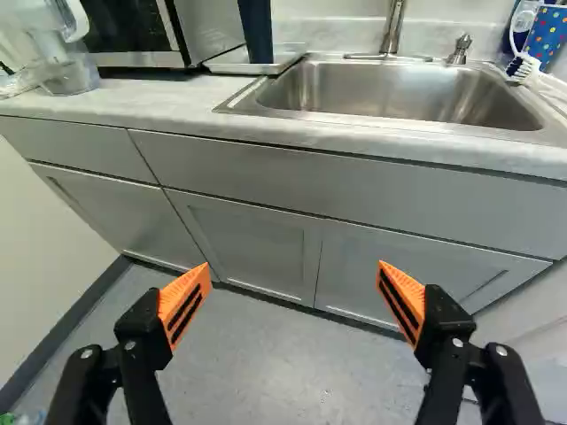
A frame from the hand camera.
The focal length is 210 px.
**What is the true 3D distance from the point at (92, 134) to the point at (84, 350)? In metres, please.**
0.598

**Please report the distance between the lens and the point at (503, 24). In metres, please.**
0.560

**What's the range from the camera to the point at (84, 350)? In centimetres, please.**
10.2

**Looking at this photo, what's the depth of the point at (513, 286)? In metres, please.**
0.460

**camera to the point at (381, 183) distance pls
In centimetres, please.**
36.7

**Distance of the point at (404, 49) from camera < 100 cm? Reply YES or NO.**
YES

